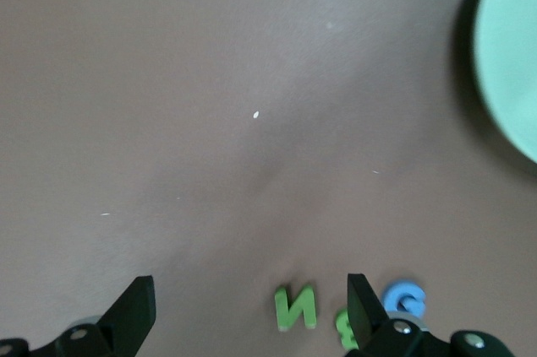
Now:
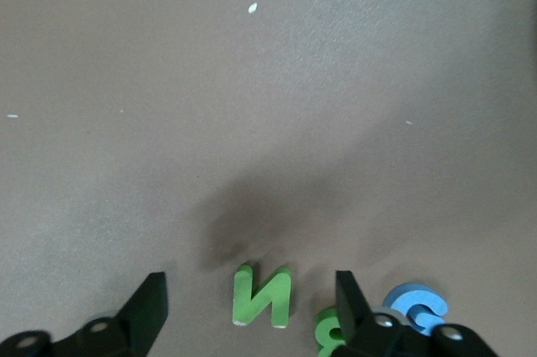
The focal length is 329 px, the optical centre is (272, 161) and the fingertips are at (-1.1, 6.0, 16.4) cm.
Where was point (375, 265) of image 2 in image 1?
[369, 271]
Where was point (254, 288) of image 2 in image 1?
[289, 303]
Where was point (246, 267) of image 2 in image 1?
[281, 290]
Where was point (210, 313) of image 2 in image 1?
[262, 325]
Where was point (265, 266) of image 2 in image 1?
[294, 286]
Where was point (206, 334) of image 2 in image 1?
[261, 341]
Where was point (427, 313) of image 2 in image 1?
[412, 300]
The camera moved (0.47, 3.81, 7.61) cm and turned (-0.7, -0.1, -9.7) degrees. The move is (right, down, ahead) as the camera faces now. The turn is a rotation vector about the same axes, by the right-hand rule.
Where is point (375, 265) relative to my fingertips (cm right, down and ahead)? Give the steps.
Match in image 1: (369, 271)
Lens distortion: small
Corrected for the turn = (369, 271) rotated by (0.7, 0.1, 9.7) degrees = (350, 281)
Shift in x = 350 - 375 = -25 px
Pixels from centre = 350 - 272 = 78 px
Depth = (focal length * move right - pixels from centre * move ahead) / shift = (329 * 0.47 - 78 * 7.61) / (-25) = (154.63 - 593.58) / (-25) = -438.95 / (-25) = 17.6 cm
Right of the camera = (x - centre x) * depth / focal length = (375 - 272) * 17.6 / 329 = 5.5 cm
Down from the camera = (y - centre y) * depth / focal length = (265 - 161) * 17.6 / 329 = 5.6 cm
From the fingertips = (right, down, depth) - fingertips = (5.5, 5.6, 17.6) - (-1.1, 6.0, 16.4) = (6.6, -0.4, 1.2) cm
Would the fingertips close on that exact spot? no
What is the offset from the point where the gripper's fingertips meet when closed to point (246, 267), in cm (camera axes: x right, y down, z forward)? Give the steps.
Match in image 1: (281, 290)
Lens distortion: small
Corrected for the turn = (281, 290) rotated by (0.7, 0.1, 9.7) degrees = (260, 285)
Shift in y = 285 - 267 = 18 px
Pixels from centre = 285 - 161 = 124 px
Depth = (focal length * move down - pixels from centre * move ahead) / shift = (329 * 3.81 - 124 * 7.61) / 18 = (1253.49 - 943.64) / 18 = 309.85 / 18 = 17.2 cm
Right of the camera = (x - centre x) * depth / focal length = (246 - 272) * 17.2 / 329 = -1.4 cm
Down from the camera = (y - centre y) * depth / focal length = (267 - 161) * 17.2 / 329 = 5.5 cm
From the fingertips = (right, down, depth) - fingertips = (-1.4, 5.5, 17.2) - (-1.1, 6.0, 16.4) = (-0.3, -0.5, 0.8) cm
Would the fingertips close on that exact spot? maybe
